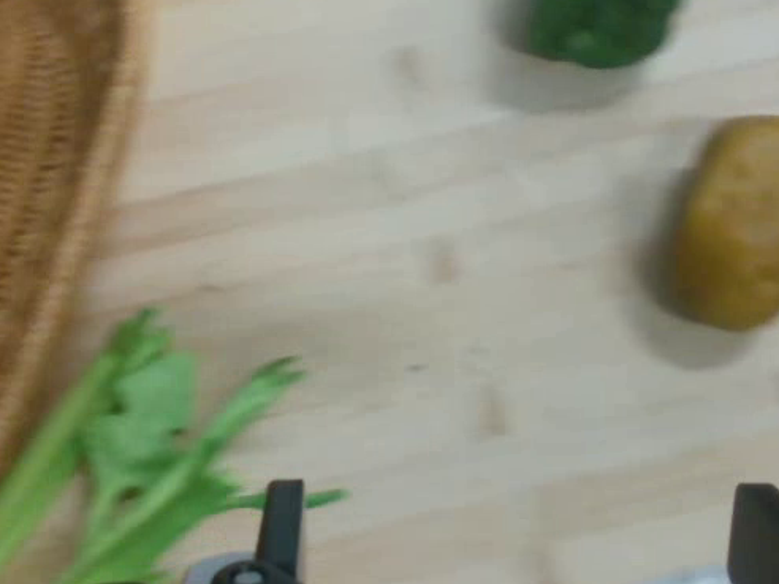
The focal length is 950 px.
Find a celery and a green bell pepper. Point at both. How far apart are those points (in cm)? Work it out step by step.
Celery: at (132, 464), depth ≈ 39.2 cm
Green bell pepper: at (607, 5), depth ≈ 40.5 cm
Difference across the image ≈ 27.5 cm
Depth difference = 40.5 - 39.2 = 1.3 cm
Total distance = √(difference across the image² + depth difference²) = √(27.5² + 1.3²) = 27.5 cm
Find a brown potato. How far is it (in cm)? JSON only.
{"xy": [746, 219], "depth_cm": 38.0}
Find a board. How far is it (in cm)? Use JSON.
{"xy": [480, 273], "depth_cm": 42.5}
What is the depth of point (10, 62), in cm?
44.9
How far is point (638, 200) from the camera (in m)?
0.434
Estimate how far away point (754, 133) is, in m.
0.393
